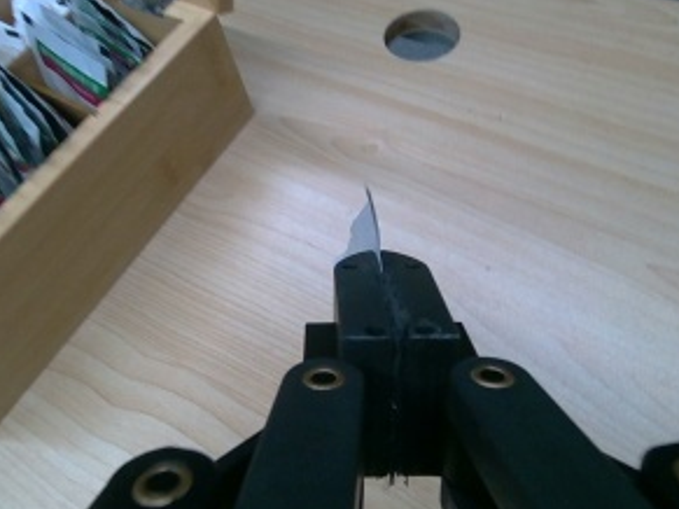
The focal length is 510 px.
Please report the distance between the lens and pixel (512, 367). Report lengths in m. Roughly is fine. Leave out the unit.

0.08

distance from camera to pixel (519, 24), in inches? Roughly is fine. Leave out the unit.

13

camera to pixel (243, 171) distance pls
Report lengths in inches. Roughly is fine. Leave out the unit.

12

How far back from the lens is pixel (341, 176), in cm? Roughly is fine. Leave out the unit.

29

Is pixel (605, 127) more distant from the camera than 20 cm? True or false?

True.

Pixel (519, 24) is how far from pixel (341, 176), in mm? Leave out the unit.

161

